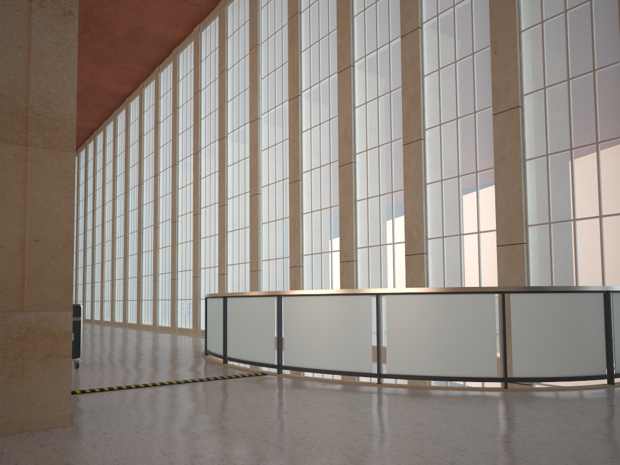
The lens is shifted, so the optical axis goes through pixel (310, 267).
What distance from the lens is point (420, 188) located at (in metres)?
16.3

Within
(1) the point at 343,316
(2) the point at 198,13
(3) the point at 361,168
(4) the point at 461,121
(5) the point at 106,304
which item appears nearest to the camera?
(1) the point at 343,316

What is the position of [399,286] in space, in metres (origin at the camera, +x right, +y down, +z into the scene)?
(2.85, 0.59, 17.11)

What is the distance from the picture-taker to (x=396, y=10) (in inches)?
692

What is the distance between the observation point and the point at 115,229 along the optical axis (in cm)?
4325

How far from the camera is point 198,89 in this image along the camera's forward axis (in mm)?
30289

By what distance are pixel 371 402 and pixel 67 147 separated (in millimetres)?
5578

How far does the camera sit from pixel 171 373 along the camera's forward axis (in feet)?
38.1

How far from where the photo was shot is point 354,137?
62.6 ft

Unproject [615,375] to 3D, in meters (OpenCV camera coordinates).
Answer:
(5.42, 1.91, 9.51)

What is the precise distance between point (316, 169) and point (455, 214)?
283 inches

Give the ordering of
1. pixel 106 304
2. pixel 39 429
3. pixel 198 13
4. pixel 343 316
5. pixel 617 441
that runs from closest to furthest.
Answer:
pixel 617 441 → pixel 39 429 → pixel 343 316 → pixel 198 13 → pixel 106 304

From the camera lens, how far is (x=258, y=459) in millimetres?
5258

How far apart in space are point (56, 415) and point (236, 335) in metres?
6.13

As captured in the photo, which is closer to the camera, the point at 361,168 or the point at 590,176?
the point at 590,176

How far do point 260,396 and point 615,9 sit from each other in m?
11.3

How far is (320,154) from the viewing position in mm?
20739

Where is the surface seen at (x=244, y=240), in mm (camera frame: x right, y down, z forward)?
(-3145, -1319, 25649)

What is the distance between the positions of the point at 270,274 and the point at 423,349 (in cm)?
1456

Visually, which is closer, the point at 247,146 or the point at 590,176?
the point at 590,176

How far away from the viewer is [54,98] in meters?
6.92

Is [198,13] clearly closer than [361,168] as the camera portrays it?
No

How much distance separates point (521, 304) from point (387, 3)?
12.9m
